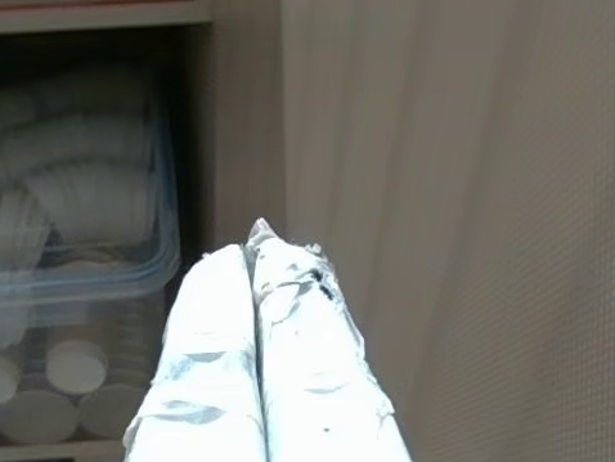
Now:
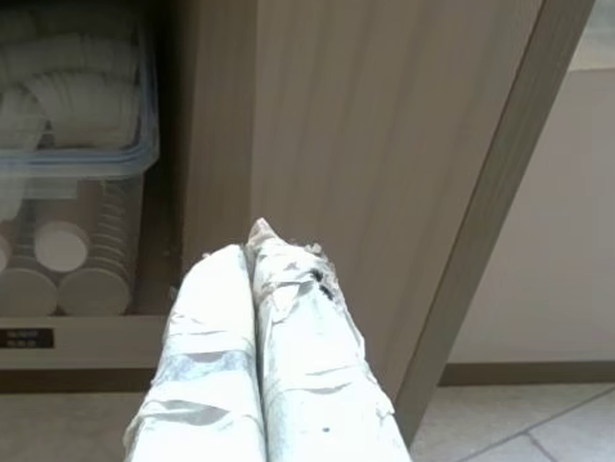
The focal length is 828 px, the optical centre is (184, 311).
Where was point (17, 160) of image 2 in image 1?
[17, 285]
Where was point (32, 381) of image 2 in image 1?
out of view
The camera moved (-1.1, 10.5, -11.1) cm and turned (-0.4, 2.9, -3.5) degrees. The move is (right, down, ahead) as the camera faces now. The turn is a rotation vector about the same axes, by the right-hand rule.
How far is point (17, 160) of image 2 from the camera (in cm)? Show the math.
Match in image 1: (17, 285)
Lens distortion: small
Without the rotation = (17, 285) rotated by (0.4, -2.9, 3.5) degrees = (-25, 267)
Disparity in y = 267 - 160 = 107 px
Pixels from centre = 267 - 311 = -44 px
Depth = (focal length * move down - pixels from centre * move ahead) / disparity = (828 * 10.5 - (-44) * (-11.1)) / 107 = (8694 - 488.4) / 107 = 8205.6 / 107 = 76.7 cm
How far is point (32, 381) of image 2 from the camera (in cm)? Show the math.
Match in image 1: out of view, so can't triangulate
Depth ≈ 95.5 cm
